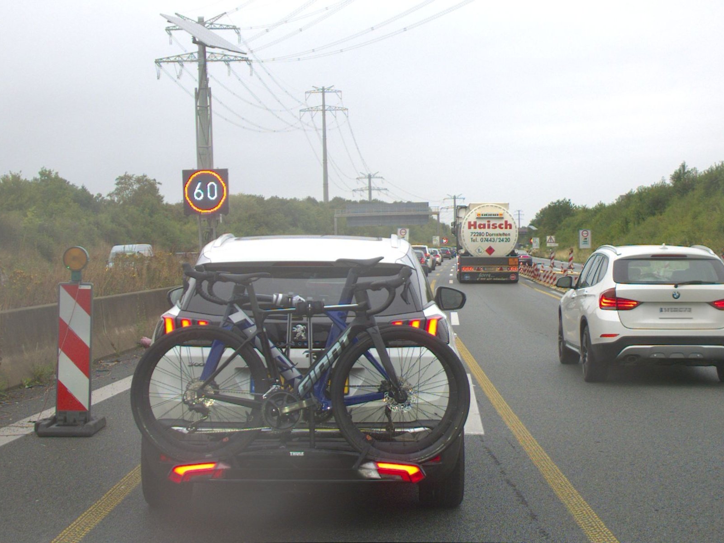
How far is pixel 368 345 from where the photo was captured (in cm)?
761

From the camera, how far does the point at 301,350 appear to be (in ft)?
25.7

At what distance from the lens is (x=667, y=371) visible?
16.2 m

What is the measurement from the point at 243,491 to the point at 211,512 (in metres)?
0.19

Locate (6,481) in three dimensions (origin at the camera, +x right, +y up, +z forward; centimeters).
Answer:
(-227, -133, 992)

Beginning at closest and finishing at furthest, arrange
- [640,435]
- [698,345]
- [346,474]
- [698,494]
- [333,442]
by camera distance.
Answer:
[346,474], [333,442], [698,494], [640,435], [698,345]

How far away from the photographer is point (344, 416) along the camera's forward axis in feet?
25.0

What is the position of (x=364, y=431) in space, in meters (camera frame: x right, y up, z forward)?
(0.01, -0.83, 8.12)

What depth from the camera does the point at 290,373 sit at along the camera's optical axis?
774 cm

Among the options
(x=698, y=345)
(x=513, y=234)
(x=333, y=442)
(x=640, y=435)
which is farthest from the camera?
(x=513, y=234)

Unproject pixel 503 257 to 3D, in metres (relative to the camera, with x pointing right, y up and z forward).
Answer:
(5.90, 0.59, 64.39)

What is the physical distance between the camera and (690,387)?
16.9 metres

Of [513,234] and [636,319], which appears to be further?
[513,234]

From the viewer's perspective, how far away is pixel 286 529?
24.3 ft

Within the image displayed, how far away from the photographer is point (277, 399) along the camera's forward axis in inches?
294

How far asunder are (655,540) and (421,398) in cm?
154

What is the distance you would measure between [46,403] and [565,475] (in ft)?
20.5

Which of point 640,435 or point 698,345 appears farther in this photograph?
point 698,345

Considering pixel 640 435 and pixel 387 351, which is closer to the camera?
pixel 387 351

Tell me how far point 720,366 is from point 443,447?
30.0 ft

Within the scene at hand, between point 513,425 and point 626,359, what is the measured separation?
9.80ft

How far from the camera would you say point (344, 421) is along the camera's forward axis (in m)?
7.57

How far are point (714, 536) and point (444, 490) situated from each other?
1597 mm
